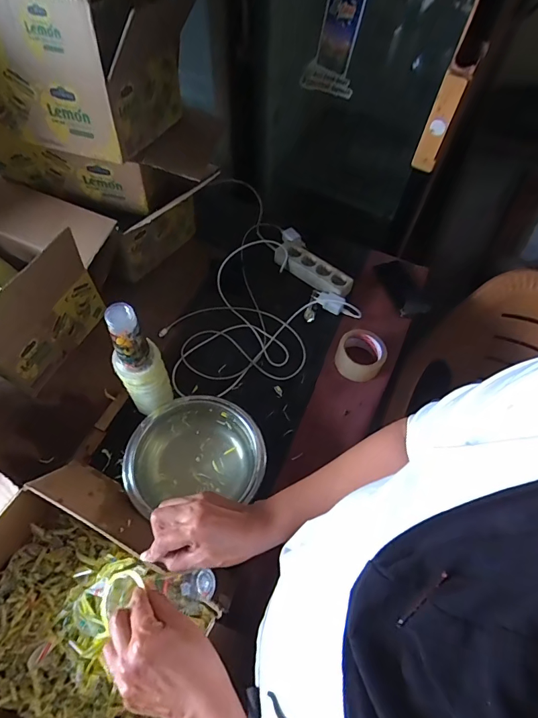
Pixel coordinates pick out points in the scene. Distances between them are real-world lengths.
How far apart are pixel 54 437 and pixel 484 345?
1.050 metres

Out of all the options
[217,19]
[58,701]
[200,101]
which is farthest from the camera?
[200,101]

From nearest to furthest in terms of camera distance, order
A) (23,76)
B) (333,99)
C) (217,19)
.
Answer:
(23,76) < (217,19) < (333,99)

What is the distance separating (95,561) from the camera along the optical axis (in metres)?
0.594

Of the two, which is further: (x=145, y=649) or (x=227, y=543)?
(x=227, y=543)

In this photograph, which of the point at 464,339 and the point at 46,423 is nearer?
the point at 46,423

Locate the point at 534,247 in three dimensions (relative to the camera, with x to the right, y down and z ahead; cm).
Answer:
(90.3, -38.0, 137.0)

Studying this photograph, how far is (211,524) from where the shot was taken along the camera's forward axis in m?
0.415

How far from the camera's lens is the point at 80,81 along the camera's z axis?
2.052 ft

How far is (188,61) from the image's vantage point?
0.966 metres

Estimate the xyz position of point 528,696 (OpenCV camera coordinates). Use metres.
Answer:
(0.105, 0.136, 0.163)

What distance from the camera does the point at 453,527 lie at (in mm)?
231

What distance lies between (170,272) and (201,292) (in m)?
0.088

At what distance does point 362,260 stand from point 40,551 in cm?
102.5

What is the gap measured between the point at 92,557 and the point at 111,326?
0.351 m

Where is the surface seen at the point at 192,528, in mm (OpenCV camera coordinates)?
(-77, 172, 408)

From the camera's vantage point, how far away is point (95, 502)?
589 millimetres

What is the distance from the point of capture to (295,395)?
31.71 inches

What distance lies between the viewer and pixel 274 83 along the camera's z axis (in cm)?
87.3

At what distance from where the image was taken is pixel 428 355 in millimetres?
1132

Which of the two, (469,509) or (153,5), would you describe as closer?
(469,509)

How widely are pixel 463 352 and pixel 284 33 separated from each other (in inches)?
33.85

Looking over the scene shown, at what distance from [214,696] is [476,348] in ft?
3.345
